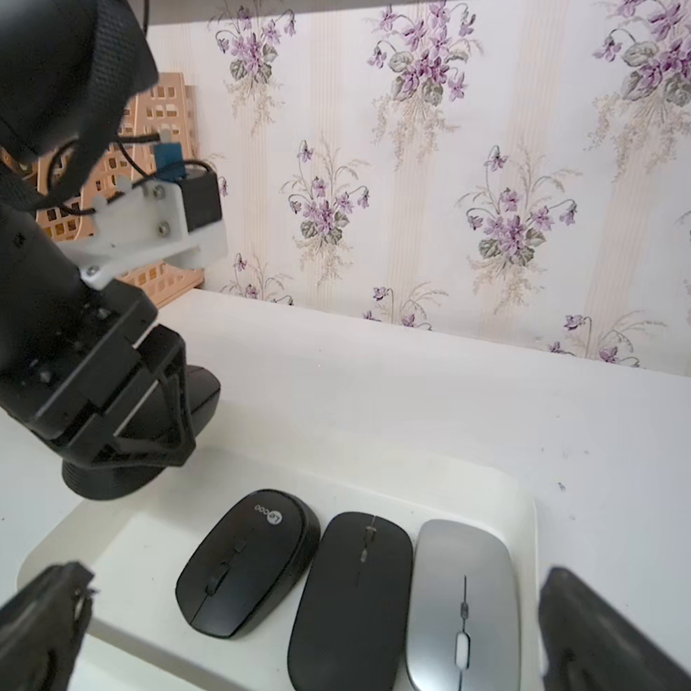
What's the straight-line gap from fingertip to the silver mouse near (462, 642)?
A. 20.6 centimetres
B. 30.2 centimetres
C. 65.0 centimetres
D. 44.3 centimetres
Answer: A. 20.6 centimetres
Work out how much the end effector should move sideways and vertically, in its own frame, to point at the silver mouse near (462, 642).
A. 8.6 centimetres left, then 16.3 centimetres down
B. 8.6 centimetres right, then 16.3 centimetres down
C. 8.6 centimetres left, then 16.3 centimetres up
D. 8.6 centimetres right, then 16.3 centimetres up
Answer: B. 8.6 centimetres right, then 16.3 centimetres down
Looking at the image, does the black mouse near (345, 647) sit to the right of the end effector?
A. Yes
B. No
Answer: A. Yes
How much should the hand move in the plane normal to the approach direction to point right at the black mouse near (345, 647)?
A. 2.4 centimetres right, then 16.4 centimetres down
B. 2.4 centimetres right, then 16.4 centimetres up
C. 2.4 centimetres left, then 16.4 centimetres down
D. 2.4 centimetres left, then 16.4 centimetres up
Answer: A. 2.4 centimetres right, then 16.4 centimetres down
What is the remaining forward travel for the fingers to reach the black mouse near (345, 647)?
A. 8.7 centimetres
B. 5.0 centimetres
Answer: A. 8.7 centimetres
